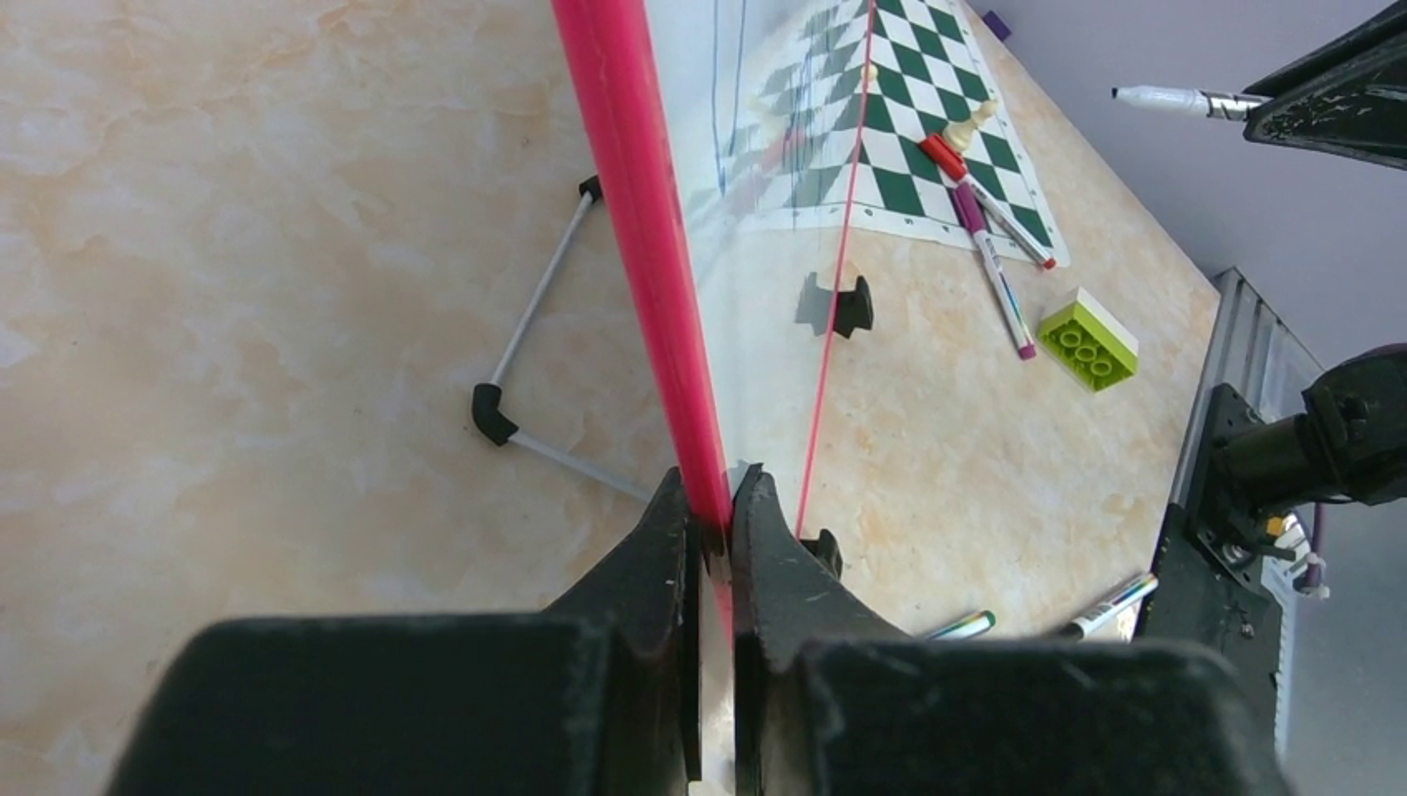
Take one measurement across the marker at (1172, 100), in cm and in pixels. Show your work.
Actual span ≈ 5.5 cm
Endpoints: (1112, 95), (1255, 109)
Span in pixels = √((1255 - 1112)² + (109 - 95)²) = 144 px
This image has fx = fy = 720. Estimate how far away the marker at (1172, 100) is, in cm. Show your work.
Distance = focal length × actual span / span in pixels = 720 × 5.5 / 144 = 27.5 cm
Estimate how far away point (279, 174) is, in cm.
28.6
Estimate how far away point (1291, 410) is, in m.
0.685
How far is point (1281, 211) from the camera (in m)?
0.704
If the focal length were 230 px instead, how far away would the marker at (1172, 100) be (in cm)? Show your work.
Distance = focal length × actual span / span in pixels = 230 × 5.5 / 144 = 8.8 cm
